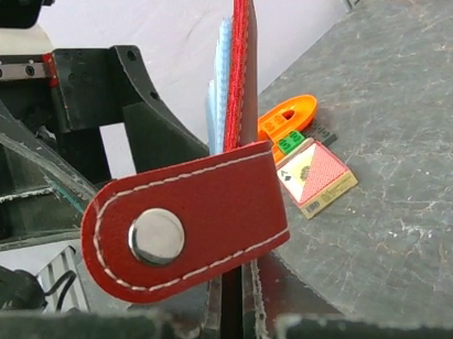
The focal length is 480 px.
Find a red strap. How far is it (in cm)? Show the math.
Pixel: (217, 189)
Edge pixels: (168, 167), (199, 282)
Size in pixels = √((199 − 168)² + (282 − 167)²) = 119 px
True size ≈ 2.2 cm
Depth = focal length × true size / size in pixels = 480 × 2.2 / 119 = 8.9 cm
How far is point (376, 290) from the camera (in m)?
0.38
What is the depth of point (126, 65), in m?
0.30
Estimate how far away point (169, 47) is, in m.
0.83
